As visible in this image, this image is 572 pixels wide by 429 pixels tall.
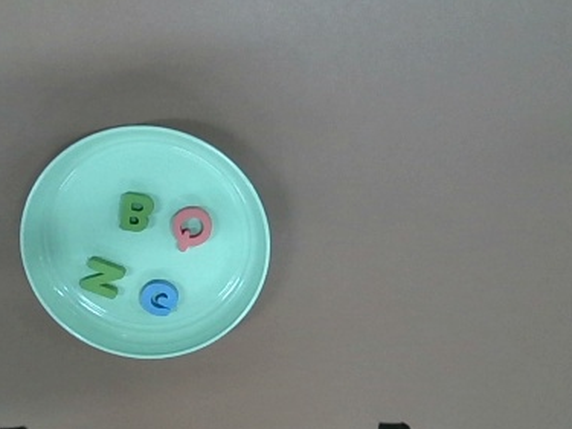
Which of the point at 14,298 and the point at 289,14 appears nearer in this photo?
the point at 289,14

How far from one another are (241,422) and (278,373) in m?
0.06

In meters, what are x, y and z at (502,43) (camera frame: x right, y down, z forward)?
(0.167, -0.132, 0.470)

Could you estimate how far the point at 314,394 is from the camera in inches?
21.69

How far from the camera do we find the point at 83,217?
1.550 feet

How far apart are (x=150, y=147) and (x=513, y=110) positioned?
292 mm

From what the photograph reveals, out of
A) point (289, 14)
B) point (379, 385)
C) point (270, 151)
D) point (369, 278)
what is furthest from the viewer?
point (379, 385)

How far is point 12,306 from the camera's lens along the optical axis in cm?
49.4

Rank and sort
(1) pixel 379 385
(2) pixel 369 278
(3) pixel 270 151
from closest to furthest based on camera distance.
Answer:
1. (3) pixel 270 151
2. (2) pixel 369 278
3. (1) pixel 379 385

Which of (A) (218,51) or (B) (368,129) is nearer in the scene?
(A) (218,51)

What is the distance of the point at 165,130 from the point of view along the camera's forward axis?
437 millimetres

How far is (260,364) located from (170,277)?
4.65 inches

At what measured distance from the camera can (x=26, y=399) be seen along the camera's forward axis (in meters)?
0.52

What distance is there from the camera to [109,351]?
517 millimetres

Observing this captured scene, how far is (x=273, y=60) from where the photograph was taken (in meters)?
0.46

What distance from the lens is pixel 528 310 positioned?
0.55m

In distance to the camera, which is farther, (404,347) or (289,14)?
(404,347)

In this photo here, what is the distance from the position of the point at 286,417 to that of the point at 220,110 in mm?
293

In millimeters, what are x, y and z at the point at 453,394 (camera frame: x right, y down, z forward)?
(157, 170, 566)

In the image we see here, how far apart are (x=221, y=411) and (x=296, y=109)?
0.29m

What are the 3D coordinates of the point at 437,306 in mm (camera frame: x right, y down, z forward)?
(133, 82, 535)

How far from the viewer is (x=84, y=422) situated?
536 millimetres

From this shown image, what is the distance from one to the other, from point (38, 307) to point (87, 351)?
59 mm
